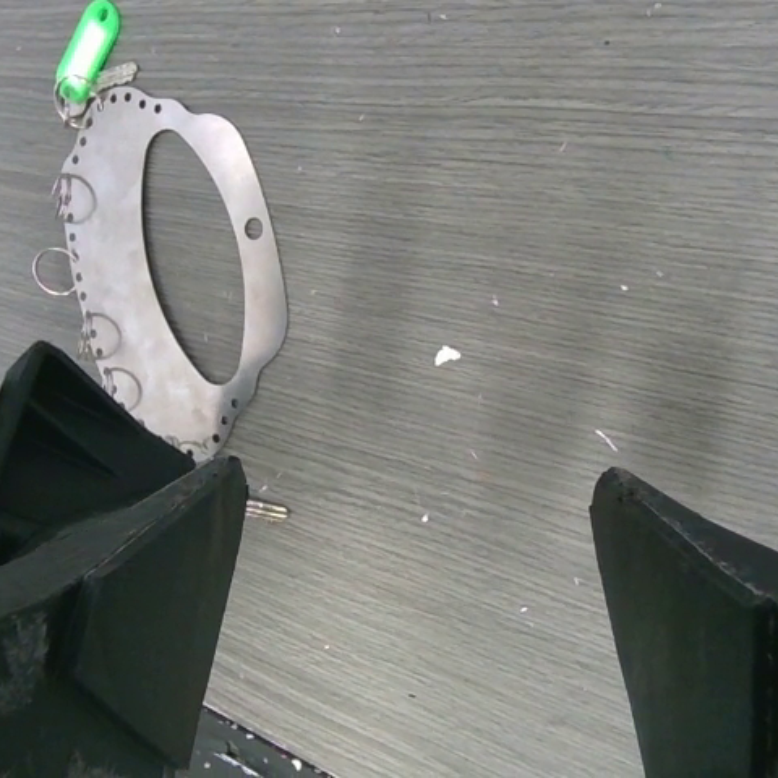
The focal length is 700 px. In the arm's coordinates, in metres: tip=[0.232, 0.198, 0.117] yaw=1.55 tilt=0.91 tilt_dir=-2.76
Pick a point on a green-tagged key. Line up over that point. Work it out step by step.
Green-tagged key: pixel (89, 49)
Spot straight below the gripper: (557, 433)
Offset right in the picture ≈ -0.213 m
Offset up in the picture ≈ 0.166 m
Picture right, in the arm's axes = (cos(yaw), sin(yaw)) = (cos(1.55), sin(1.55)) = (0.021, 1.000)
Picture up, in the arm's axes = (-sin(yaw), cos(yaw)) = (-1.000, 0.021)
Move = offset right * picture right + offset up * picture up = -0.213 * (0.021, 1.000) + 0.166 * (-1.000, 0.021) = (-0.170, -0.210) m
Goal = tip + move = (0.232, 0.198) + (-0.170, -0.210) = (0.062, -0.012) m
Length of the move = sqrt((-0.170)^2 + (-0.210)^2) = 0.270 m
Lined up to begin with (within 0.02 m)? 0.270 >= 0.02, so no
